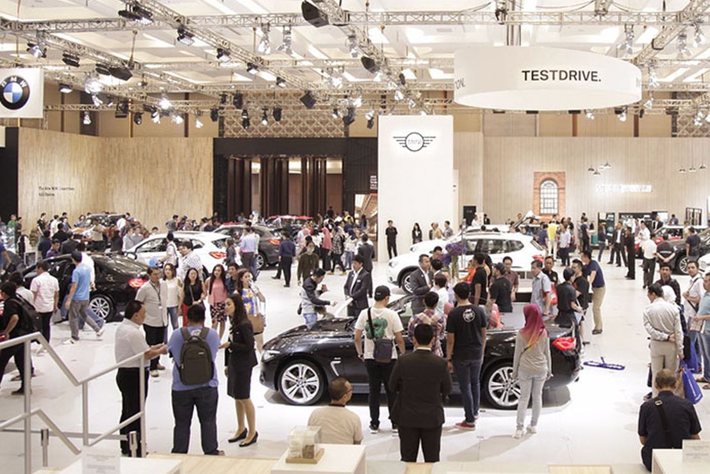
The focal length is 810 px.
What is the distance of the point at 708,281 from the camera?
8620 mm

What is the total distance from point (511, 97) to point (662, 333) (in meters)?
3.17

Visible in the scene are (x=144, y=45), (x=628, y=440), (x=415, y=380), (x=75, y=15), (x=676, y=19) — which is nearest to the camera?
(x=415, y=380)

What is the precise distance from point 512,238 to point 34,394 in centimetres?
1134

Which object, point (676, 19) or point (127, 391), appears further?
point (676, 19)

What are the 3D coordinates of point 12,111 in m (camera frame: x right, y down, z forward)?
(-5.43, -1.99, 12.82)

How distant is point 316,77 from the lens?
30.5 meters

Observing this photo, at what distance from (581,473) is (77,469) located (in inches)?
130

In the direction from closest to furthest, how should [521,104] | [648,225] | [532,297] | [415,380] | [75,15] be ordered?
1. [415,380]
2. [521,104]
3. [532,297]
4. [75,15]
5. [648,225]

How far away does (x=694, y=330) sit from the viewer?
887 centimetres

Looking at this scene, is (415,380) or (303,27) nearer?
(415,380)

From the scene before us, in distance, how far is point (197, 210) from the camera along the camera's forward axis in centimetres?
3384

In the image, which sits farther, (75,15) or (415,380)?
(75,15)

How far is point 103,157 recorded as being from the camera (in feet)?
113

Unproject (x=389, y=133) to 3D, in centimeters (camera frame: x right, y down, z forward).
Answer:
(105, -309, 2440)

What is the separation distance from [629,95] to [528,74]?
1.34 metres

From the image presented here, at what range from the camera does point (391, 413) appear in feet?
19.3

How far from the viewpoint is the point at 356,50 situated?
1692cm

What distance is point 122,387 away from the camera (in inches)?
246

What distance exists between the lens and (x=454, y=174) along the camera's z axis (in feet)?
103

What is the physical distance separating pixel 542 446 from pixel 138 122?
24.3 metres

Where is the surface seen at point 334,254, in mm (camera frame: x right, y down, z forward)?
(-531, 471, 21406)

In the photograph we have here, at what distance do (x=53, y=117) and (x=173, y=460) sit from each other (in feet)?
109
